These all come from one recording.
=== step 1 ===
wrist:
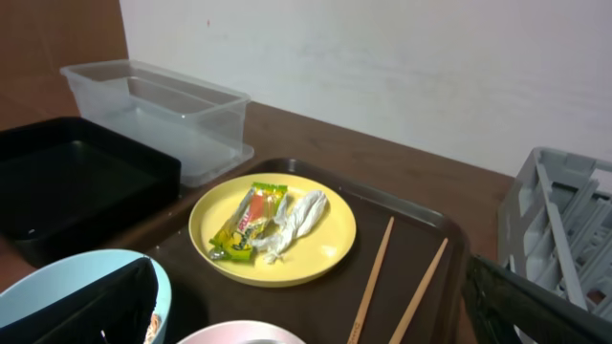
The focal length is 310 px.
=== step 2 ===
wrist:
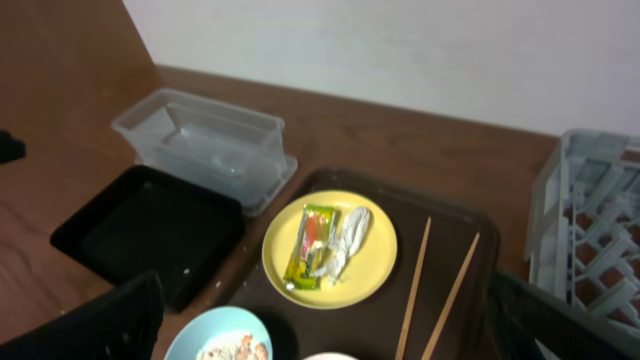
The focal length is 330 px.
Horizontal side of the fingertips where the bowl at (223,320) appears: left
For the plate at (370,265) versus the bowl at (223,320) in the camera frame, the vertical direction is up.
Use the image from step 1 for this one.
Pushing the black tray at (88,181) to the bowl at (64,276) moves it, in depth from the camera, closer
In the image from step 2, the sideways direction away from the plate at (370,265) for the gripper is left.
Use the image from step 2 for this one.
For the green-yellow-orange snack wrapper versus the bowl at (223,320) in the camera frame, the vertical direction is up.
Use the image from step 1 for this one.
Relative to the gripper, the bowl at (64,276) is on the left.
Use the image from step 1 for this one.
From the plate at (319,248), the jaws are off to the left as seen in the photo.
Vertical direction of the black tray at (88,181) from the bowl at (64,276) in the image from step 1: up
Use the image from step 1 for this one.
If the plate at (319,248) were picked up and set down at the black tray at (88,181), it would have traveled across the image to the left.
